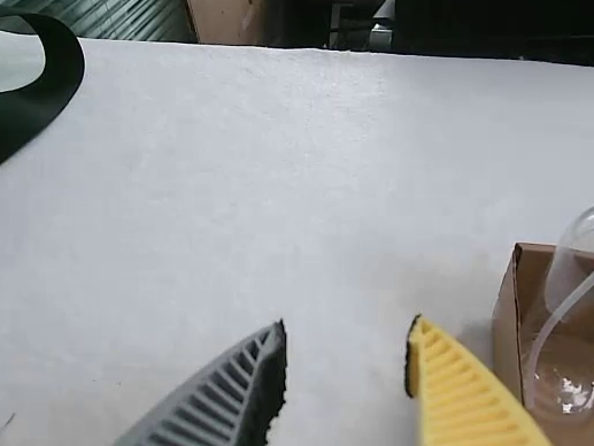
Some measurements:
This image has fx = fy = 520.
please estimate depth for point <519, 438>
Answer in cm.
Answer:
About 8.7 centimetres.
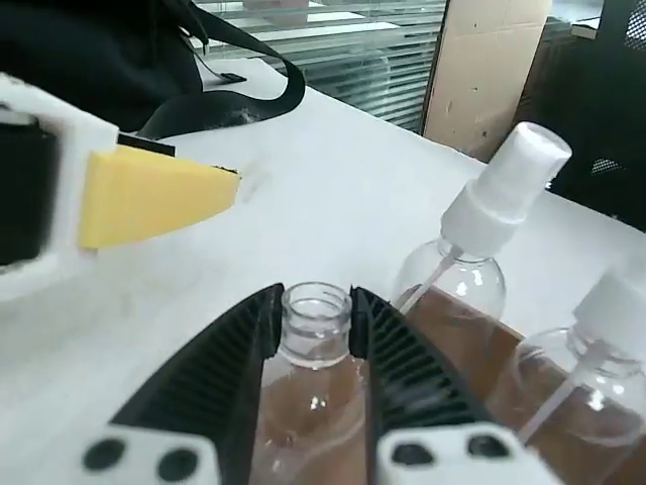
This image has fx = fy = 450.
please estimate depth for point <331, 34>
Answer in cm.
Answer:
About 87.3 centimetres.
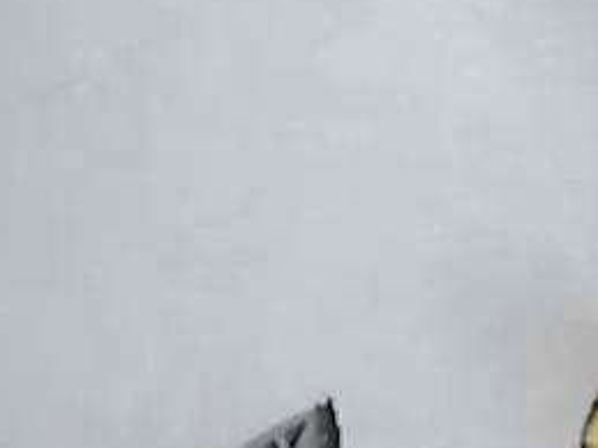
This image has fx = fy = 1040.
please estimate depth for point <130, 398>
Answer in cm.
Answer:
About 29.0 centimetres.
